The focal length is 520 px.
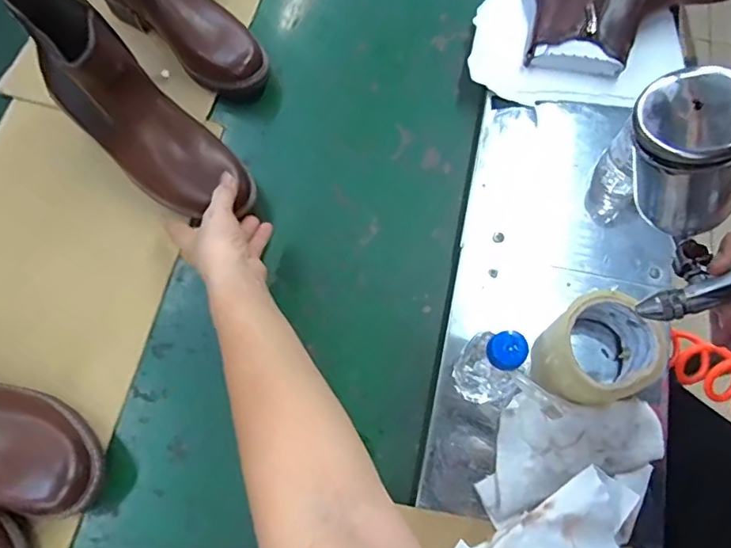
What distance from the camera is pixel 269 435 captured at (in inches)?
12.69

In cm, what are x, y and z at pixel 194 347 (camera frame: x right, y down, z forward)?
(-17.5, 7.6, 56.4)

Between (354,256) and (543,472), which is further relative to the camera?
(354,256)

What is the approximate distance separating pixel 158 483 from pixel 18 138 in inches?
15.73

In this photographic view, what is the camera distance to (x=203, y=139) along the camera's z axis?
0.574 m

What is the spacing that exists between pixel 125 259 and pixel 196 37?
271 mm

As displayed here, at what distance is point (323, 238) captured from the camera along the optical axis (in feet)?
1.985

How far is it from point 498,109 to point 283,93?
0.268 m

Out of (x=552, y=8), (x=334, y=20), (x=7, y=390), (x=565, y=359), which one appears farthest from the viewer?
(x=334, y=20)

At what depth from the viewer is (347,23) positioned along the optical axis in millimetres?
693

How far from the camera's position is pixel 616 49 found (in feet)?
1.926

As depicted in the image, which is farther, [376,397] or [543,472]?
[376,397]

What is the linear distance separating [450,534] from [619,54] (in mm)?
561

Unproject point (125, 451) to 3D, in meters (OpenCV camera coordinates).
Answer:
(-0.230, 0.174, 0.536)

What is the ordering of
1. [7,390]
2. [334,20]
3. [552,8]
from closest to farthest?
[7,390], [552,8], [334,20]

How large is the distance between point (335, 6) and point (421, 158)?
0.868ft

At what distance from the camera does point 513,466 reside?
46.5 centimetres

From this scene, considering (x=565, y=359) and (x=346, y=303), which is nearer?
(x=565, y=359)

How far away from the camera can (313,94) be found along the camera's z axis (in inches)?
25.53

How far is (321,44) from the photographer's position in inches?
26.78

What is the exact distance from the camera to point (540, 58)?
1.965ft

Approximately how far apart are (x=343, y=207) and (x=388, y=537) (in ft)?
1.292

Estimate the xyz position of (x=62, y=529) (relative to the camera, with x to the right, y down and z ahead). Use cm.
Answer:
(-27.4, 23.5, 51.2)
